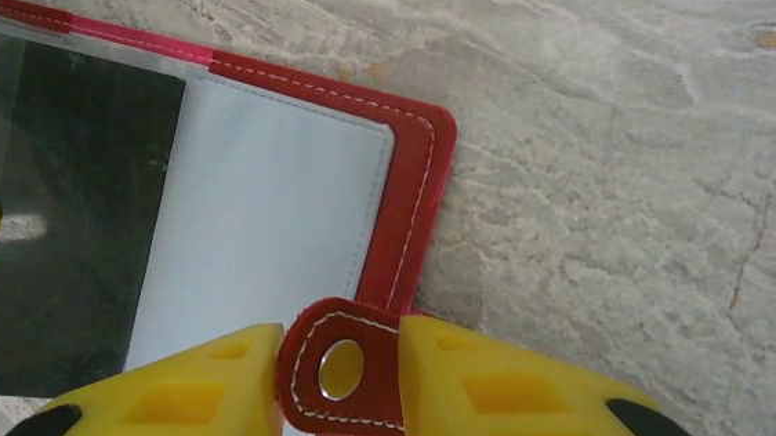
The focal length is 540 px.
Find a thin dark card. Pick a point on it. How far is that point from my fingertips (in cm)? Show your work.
Where the fingertips would meet: at (342, 345), depth ≈ 9.3 cm
Thin dark card: at (60, 134), depth ≈ 11.9 cm
Forward = object depth − fingertip depth = 11.9 − 9.3 = 2.6 cm
Right of the fingertips ≈ -6.2 cm
Down from the fingertips ≈ -3.7 cm
Total distance = √(forward² + right² + down²) = √(2.6² + (-6.2)² + (-3.7)²) = 7.7 cm
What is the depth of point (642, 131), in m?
0.094
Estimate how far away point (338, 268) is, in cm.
11.2
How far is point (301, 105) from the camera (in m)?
0.116
